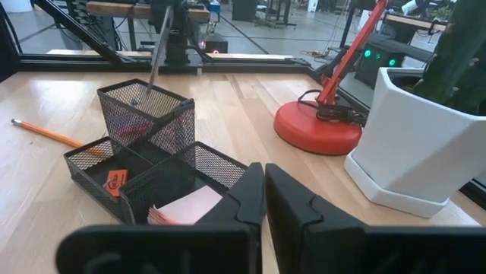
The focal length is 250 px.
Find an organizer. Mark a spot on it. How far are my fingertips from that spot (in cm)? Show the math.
Where the fingertips would meet: at (266, 179), depth ≈ 10.9 cm
Organizer: at (198, 167), depth ≈ 30.2 cm
Ahead = object depth - fingertip depth = 30.2 - 10.9 = 19.3 cm
Right of the fingertips ≈ -6.4 cm
Down from the fingertips ≈ 1.9 cm
Total distance = sqrt(ahead^2 + right^2 + down^2) = sqrt(19.3^2 + (-6.4)^2 + 1.9^2) = 20.4 cm
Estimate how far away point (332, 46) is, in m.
4.27
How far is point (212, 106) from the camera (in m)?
0.49
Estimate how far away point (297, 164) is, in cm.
35.7
